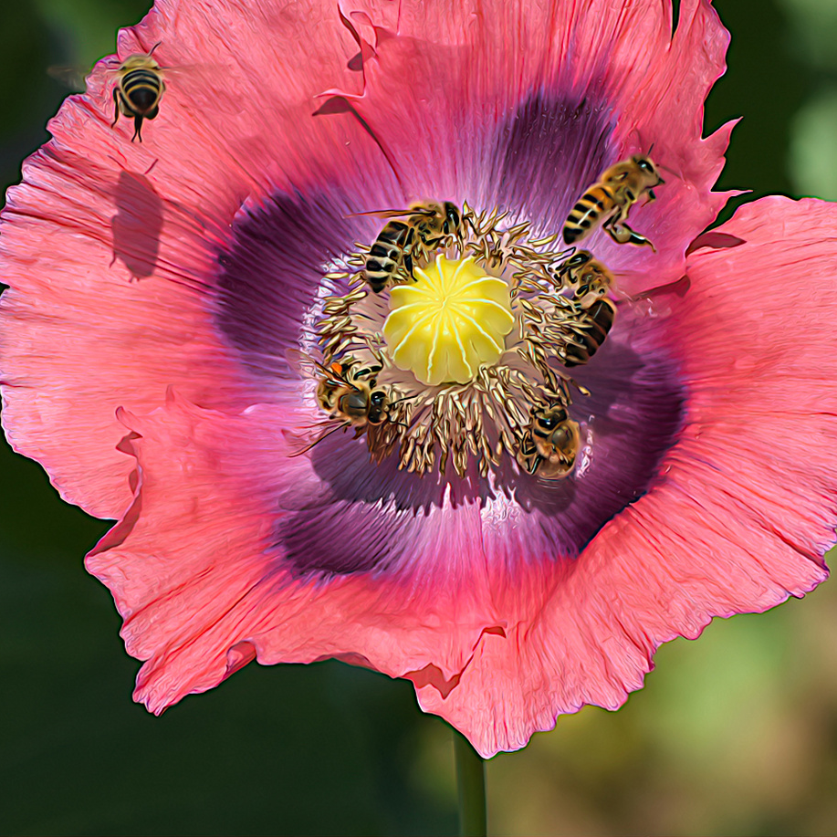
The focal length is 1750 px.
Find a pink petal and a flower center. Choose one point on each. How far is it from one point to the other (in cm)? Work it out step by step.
Pink petal: at (170, 202), depth ≈ 18.5 cm
Flower center: at (458, 344), depth ≈ 19.4 cm
Gap across the image ≈ 3.3 cm
Depth gap = 19.4 - 18.5 = 0.9 cm
Distance = √(gap across the image² + depth gap²) = √(3.3² + 0.9²) = 3.4 cm
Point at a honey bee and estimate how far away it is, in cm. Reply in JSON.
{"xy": [346, 398], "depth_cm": 19.0}
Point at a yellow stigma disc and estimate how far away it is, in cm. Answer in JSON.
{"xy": [448, 321], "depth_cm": 19.4}
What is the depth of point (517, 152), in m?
0.201
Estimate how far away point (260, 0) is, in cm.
17.9
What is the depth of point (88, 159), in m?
0.179
